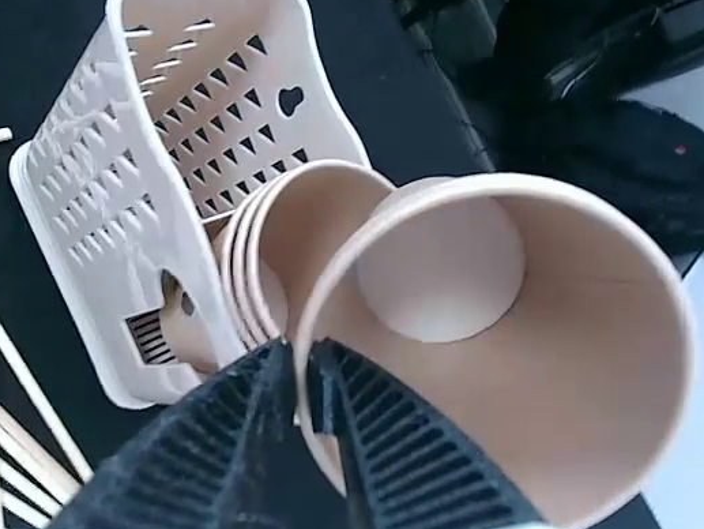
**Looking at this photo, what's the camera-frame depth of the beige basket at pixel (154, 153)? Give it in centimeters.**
18.9

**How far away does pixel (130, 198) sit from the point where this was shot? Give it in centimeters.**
21.5

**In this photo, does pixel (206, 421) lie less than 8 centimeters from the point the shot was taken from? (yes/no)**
No.

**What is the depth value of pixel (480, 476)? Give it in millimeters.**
92

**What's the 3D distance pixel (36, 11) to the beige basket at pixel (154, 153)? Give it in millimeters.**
184

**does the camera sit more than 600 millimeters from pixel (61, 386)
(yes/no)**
No.

